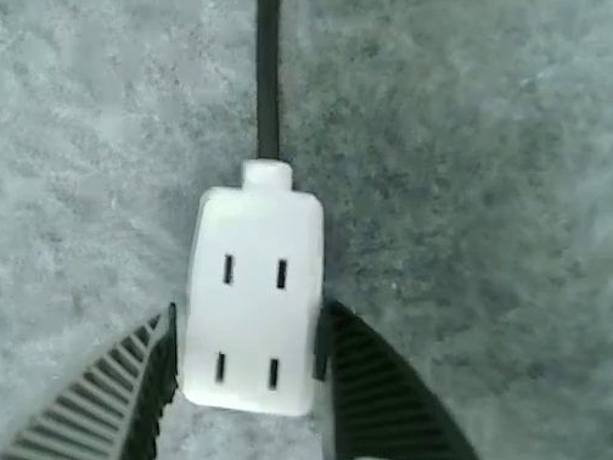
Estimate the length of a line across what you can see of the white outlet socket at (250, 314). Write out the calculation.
Physical size ~ 5.6 cm
Edge pixels: (241, 410), (267, 160)
Size in pixels = sqrt((267 - 241)**2 + (410 - 160)**2) = 251 px
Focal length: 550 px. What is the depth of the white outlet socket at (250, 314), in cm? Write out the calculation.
Depth = focal length * physical size / size in pixels = 550 * 5.6 / 251 = 12.3 cm
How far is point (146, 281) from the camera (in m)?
0.147
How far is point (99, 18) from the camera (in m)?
0.144
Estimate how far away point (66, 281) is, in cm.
15.0
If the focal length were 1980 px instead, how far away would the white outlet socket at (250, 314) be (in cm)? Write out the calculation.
Depth = focal length * physical size / size in pixels = 1980 * 5.6 / 251 = 44.2 cm
